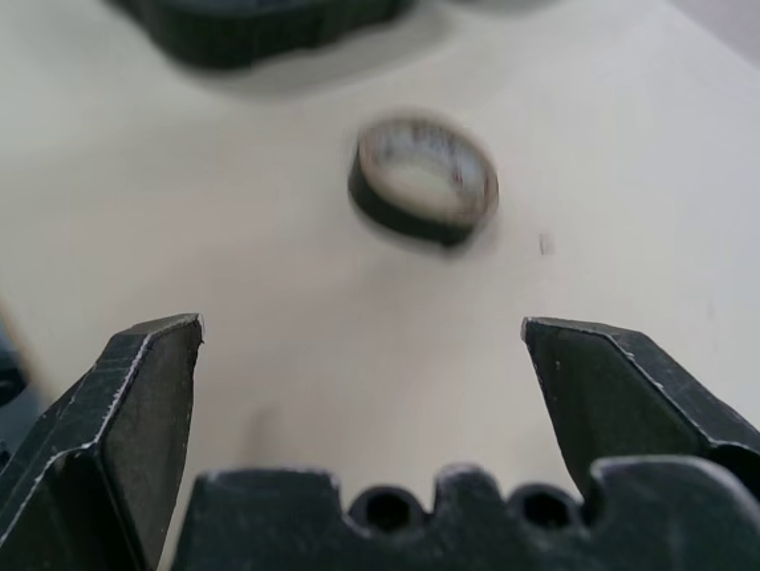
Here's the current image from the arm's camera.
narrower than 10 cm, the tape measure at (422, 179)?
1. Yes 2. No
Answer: 1.
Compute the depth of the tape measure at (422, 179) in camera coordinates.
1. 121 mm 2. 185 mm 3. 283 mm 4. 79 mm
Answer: 2.
